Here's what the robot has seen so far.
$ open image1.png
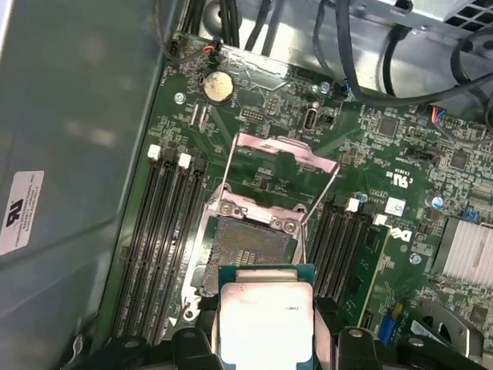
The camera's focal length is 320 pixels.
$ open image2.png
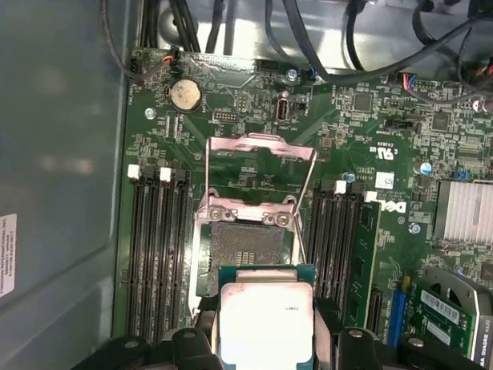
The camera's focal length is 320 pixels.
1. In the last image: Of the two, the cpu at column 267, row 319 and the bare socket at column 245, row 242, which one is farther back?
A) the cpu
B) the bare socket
B
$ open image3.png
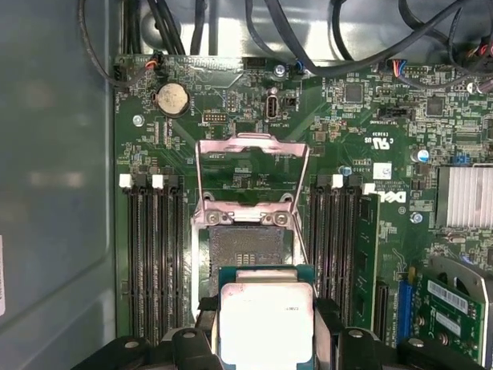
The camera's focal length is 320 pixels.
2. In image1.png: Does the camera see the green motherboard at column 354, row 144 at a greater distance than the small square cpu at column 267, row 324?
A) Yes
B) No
A
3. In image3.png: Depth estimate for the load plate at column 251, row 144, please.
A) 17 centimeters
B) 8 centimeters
A
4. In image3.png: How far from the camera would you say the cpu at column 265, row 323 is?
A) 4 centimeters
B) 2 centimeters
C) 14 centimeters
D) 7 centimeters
C
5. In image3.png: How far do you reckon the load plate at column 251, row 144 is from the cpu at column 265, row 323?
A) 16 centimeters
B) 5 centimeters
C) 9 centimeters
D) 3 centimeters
C
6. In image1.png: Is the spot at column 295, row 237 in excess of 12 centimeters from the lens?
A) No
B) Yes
B
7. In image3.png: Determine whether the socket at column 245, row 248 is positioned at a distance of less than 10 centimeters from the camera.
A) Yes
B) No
B
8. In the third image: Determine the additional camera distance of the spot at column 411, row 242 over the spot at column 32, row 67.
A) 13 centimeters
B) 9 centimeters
B
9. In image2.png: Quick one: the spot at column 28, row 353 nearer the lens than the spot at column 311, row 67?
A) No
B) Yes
B
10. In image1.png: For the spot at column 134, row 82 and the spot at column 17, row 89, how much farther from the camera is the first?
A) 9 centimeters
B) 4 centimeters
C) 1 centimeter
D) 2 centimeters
A
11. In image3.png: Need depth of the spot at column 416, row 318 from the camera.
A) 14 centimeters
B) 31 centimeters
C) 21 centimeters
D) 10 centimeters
C
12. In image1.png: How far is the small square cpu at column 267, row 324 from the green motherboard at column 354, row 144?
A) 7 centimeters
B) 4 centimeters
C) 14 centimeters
C
